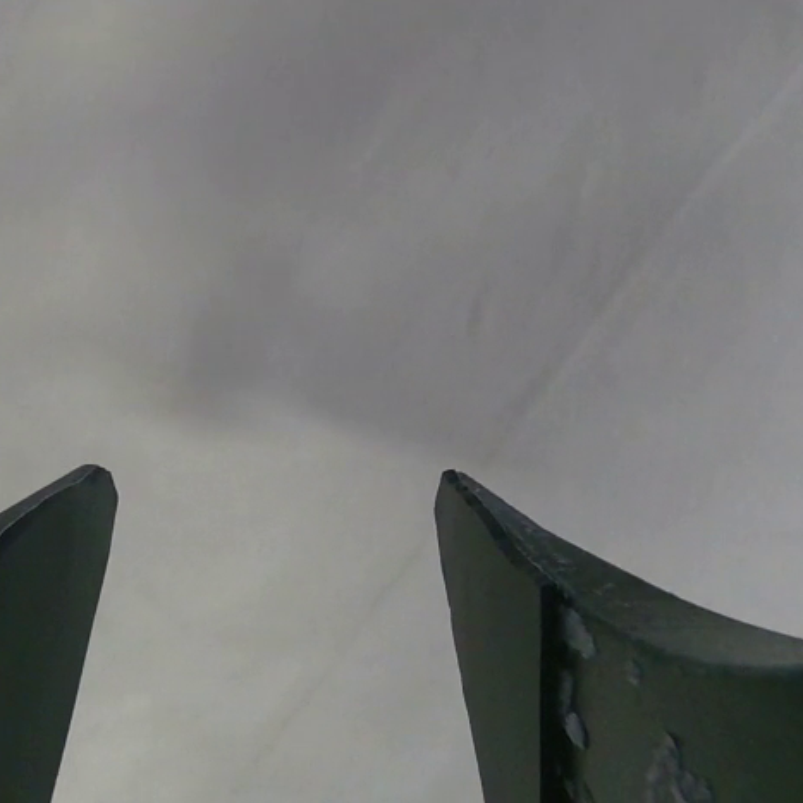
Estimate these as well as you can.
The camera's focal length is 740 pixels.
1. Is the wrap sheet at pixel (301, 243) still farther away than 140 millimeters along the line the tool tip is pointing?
No
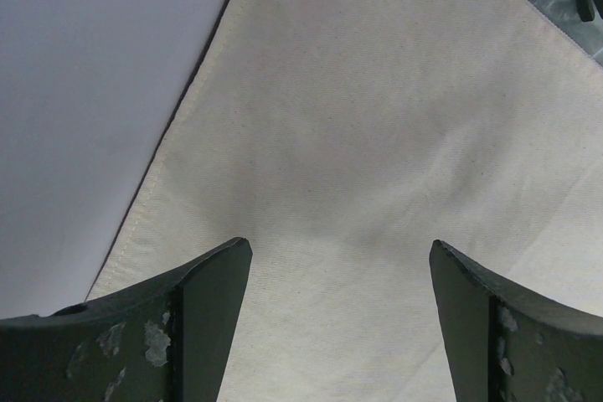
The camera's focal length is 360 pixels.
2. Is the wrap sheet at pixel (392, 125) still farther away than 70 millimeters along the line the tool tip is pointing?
No
